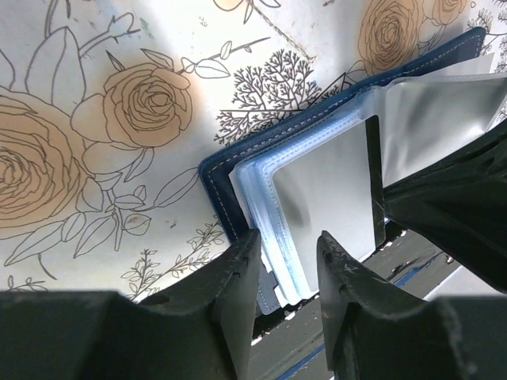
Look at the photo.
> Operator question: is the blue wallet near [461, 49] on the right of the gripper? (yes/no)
Yes.
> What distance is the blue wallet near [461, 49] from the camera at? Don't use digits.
One hundred seventy-seven millimetres.
